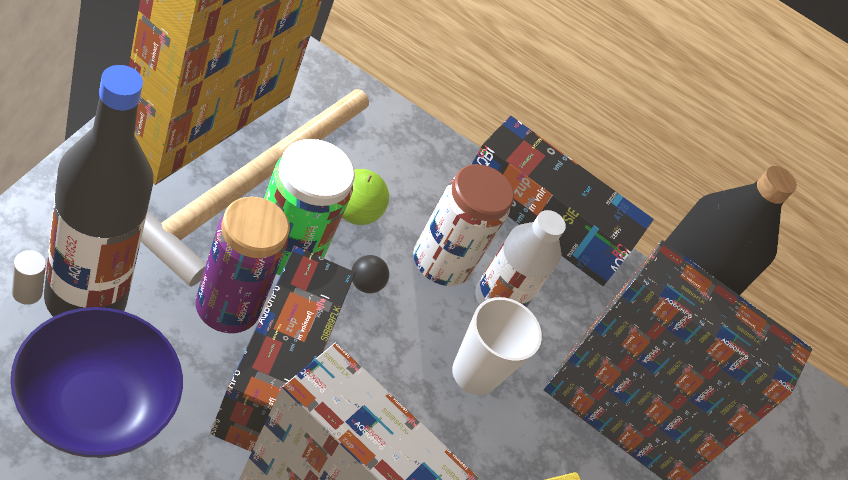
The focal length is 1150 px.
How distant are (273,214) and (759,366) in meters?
0.450

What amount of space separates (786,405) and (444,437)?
417mm

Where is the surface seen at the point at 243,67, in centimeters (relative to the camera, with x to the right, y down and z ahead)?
(-18.1, -17.3, 115.4)

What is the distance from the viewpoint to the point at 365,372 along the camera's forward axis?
87.0 cm

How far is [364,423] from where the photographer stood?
0.845 metres

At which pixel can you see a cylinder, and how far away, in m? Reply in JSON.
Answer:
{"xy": [28, 277], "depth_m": 1.023}

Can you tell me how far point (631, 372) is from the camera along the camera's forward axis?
1100 mm

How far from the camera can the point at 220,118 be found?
3.922 feet

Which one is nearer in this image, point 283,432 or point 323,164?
point 283,432

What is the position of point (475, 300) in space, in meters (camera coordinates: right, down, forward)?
(0.055, 0.064, 1.227)

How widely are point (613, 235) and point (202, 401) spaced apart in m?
0.477

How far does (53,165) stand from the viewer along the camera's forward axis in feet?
3.793

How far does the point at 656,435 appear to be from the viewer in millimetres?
1135

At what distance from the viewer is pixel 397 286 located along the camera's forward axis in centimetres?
120.5

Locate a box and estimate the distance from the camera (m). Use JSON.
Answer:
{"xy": [282, 343], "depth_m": 1.013}

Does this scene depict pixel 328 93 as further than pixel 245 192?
Yes

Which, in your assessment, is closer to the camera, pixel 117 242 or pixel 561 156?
pixel 117 242

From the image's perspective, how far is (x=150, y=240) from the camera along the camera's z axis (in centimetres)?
111.7

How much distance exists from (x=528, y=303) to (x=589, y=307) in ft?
0.310
